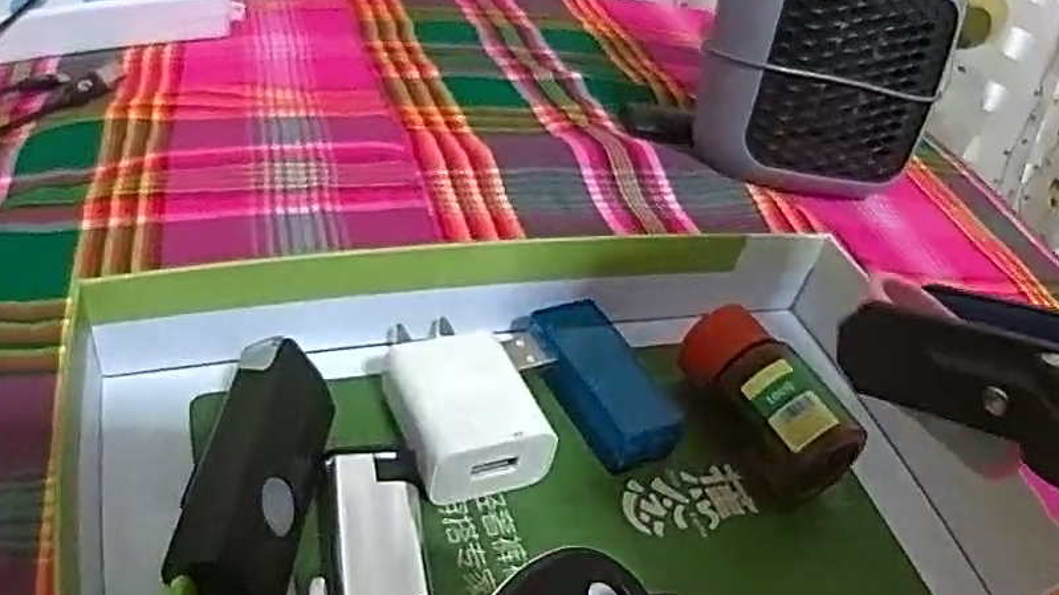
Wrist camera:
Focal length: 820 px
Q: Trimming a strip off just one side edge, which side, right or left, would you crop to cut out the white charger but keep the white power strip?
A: Right.
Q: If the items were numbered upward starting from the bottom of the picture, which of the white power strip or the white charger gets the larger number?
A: The white power strip.
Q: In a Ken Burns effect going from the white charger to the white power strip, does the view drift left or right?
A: Left.
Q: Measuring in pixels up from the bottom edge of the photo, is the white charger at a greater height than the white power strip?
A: No.
